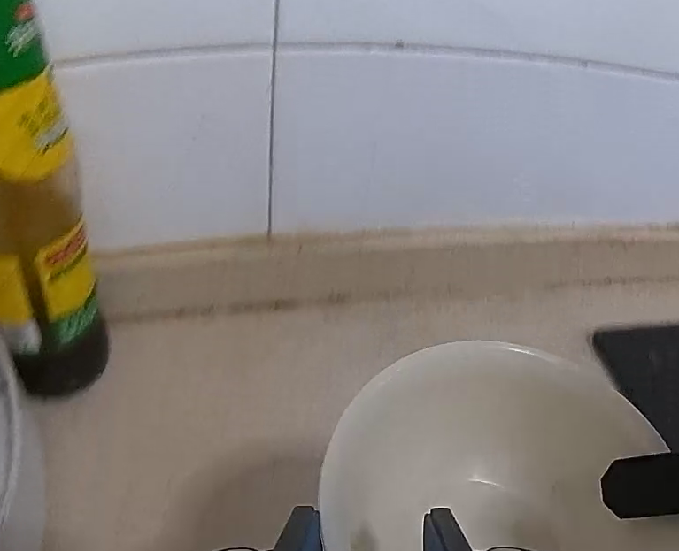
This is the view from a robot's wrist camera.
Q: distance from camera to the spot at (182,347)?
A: About 39.5 centimetres.
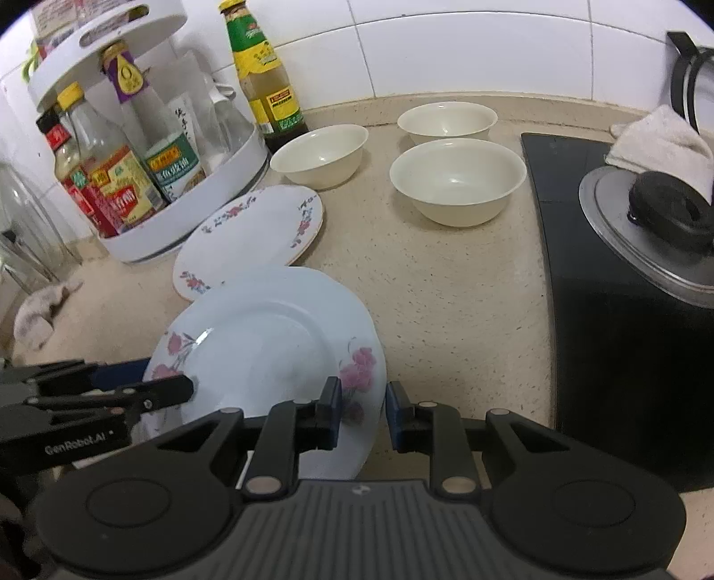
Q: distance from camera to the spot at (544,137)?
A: About 33.0 centimetres.
